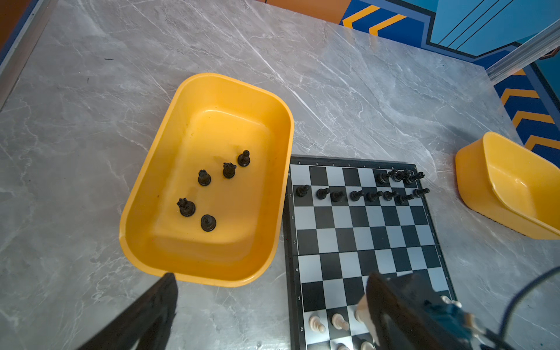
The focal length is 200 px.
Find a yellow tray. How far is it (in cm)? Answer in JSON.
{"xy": [224, 117], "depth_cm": 33.0}
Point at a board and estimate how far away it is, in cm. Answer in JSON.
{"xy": [347, 238], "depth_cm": 30.1}
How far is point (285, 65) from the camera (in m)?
0.416
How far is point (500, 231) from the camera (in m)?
0.415
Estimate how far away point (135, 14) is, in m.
0.359
